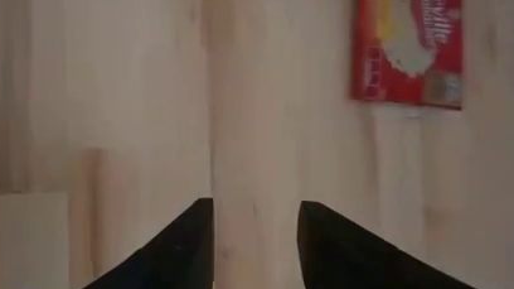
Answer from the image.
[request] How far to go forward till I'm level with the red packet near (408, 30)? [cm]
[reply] The red packet near (408, 30) is 23.8 cm ahead.
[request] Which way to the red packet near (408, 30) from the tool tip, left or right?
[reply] right
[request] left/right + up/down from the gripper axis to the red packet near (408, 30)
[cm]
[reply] You'd move 13.4 cm right and 3.4 cm up.
